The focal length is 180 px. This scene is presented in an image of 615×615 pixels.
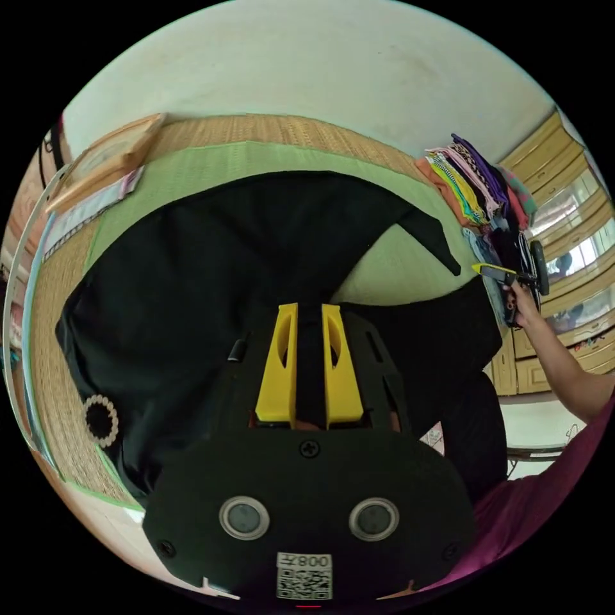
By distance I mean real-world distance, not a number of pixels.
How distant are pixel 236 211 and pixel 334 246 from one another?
0.799 ft

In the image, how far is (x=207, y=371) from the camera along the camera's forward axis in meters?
0.25

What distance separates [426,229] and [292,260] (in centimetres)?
57.3

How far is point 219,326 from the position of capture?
0.28 m

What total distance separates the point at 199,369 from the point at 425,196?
44.44 inches

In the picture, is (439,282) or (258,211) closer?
(258,211)

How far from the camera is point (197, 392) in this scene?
0.791 ft

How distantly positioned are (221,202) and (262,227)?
0.12 metres

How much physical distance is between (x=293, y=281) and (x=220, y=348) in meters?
0.18

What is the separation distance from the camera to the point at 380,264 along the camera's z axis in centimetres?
44.9

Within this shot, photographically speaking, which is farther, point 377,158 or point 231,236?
point 377,158

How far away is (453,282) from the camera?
542 mm

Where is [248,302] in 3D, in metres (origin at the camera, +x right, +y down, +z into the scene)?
(-0.106, -0.019, 0.303)

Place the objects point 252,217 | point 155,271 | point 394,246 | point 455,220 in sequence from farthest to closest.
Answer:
point 455,220
point 394,246
point 252,217
point 155,271

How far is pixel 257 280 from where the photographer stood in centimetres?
31.7

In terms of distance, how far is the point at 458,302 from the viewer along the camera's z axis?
0.49 metres

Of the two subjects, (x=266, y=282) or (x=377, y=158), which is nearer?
(x=266, y=282)

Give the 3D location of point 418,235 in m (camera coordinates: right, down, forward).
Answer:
(0.386, -0.275, 0.537)

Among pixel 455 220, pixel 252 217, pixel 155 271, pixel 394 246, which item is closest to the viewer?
pixel 155 271

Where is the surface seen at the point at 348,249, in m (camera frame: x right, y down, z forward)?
(0.097, -0.157, 0.423)

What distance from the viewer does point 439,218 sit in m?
0.68

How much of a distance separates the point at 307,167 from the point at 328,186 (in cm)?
11.1

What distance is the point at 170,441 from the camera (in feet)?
0.65
